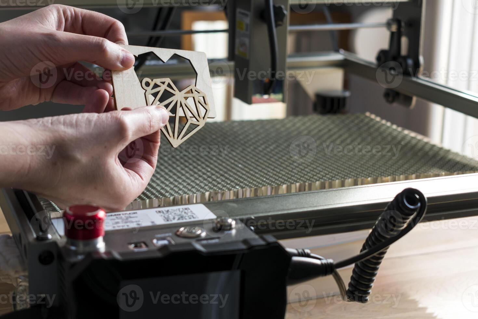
Prompt: Can you estimate how long the printed label at <149, 218> is? Round it.
Response: around 0.11 m

Prompt: Measure the metal rail at <290, 29> to the cable connector at <308, 269>, straight line. Round it.
Response: around 0.60 m

Prompt: distance the black cable at <373, 246> and the printed label at <149, 218>
Round it.
Response: around 0.16 m

